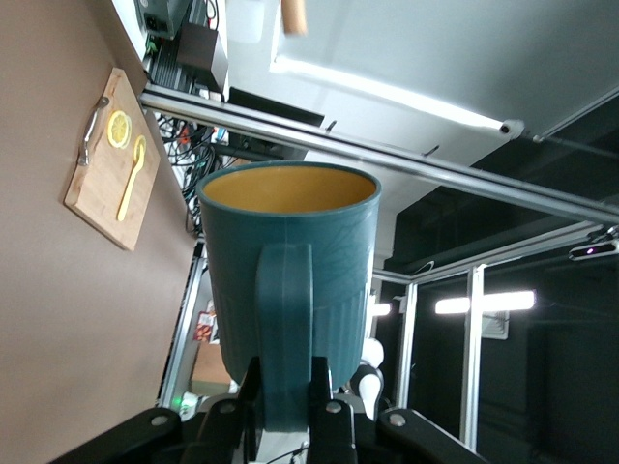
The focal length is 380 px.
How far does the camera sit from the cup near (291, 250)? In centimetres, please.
Depth: 12.8 centimetres.
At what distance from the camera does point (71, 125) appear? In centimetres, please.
51.1 centimetres, roughly.
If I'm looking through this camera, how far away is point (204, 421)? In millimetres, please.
Maybe 110 millimetres.
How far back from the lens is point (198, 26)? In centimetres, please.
74.6 centimetres.
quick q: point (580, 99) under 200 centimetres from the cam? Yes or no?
no
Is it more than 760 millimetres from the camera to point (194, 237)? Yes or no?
yes
